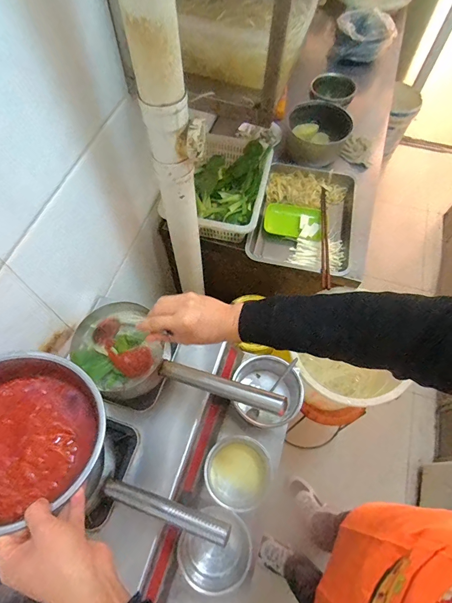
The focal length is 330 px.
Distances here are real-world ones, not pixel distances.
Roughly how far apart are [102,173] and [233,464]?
2.183 feet

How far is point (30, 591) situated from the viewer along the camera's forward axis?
0.953 feet

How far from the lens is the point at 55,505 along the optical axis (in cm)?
34.8

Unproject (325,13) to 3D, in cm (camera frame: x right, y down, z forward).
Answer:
(45.6, -131.0, 162.3)

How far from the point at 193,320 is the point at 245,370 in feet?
1.294

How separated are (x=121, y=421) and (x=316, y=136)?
1.066 metres

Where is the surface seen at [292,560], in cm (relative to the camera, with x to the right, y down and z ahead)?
(23.0, 89.9, 110.4)

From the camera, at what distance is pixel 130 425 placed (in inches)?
24.92

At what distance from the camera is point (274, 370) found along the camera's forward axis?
78.3 cm

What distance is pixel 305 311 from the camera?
0.456 meters

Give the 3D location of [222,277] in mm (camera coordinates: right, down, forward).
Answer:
(-10, -74, 1091)

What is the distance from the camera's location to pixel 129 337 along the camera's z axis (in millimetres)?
638

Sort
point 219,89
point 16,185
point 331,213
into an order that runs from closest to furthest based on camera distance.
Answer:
point 16,185 → point 219,89 → point 331,213

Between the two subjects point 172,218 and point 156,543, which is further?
point 172,218

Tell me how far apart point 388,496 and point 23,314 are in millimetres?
1518

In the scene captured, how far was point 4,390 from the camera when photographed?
1.435 feet

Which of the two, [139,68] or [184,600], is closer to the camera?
[139,68]

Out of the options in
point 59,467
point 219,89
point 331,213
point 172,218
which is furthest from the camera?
point 331,213

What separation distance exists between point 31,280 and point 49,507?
0.363 meters

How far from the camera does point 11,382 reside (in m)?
0.445

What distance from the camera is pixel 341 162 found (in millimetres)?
1152

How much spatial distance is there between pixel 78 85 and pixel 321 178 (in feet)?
2.438

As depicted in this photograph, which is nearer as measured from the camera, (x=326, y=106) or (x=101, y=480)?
(x=101, y=480)
